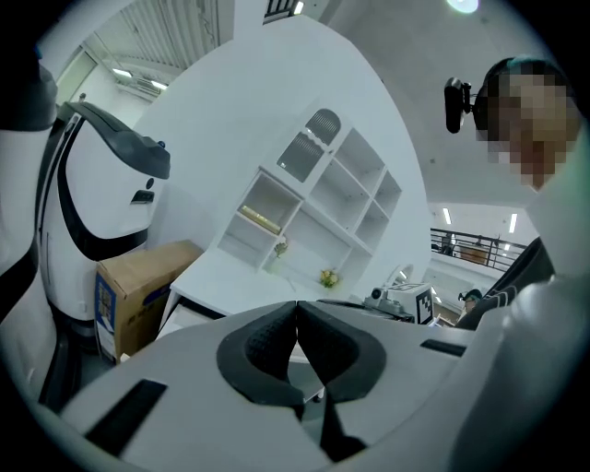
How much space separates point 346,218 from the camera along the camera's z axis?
3.391 ft

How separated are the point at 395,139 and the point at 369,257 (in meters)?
1.47

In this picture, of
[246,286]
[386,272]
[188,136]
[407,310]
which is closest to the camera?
[407,310]

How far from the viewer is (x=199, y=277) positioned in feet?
1.42

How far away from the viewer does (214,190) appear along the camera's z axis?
2.775 ft

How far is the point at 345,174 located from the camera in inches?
34.45

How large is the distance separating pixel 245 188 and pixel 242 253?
0.47m

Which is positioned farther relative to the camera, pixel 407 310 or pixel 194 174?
pixel 194 174

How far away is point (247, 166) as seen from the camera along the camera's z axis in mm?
884

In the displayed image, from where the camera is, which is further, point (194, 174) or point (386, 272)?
point (386, 272)

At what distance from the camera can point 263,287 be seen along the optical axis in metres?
0.69

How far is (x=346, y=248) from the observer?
1238mm

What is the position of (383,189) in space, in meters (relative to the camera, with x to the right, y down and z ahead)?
(0.835, -0.431, 1.146)

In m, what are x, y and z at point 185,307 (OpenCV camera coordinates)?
(-0.402, 0.266, 0.399)

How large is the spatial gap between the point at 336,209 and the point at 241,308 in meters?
0.99

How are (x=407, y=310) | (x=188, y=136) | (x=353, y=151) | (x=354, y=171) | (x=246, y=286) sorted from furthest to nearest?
(x=354, y=171)
(x=353, y=151)
(x=188, y=136)
(x=246, y=286)
(x=407, y=310)

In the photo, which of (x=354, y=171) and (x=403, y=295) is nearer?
(x=403, y=295)

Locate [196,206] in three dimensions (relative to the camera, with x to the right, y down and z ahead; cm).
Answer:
(-67.1, -19.9, 82.5)

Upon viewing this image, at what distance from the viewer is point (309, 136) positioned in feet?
2.34

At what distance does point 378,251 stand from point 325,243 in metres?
0.72

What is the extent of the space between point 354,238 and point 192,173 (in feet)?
4.00

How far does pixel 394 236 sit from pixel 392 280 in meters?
0.61

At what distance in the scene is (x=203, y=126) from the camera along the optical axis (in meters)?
0.74
